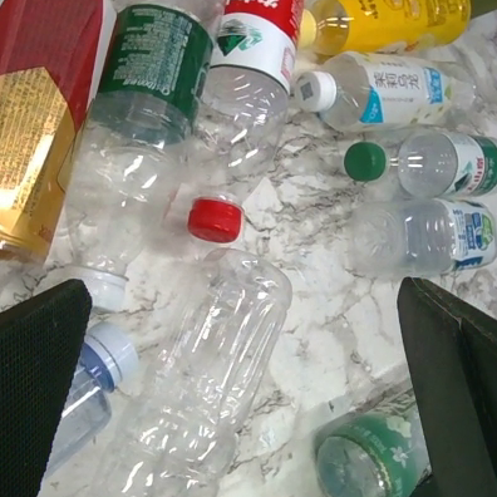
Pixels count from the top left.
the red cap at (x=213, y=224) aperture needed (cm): 3
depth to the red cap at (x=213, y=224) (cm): 32
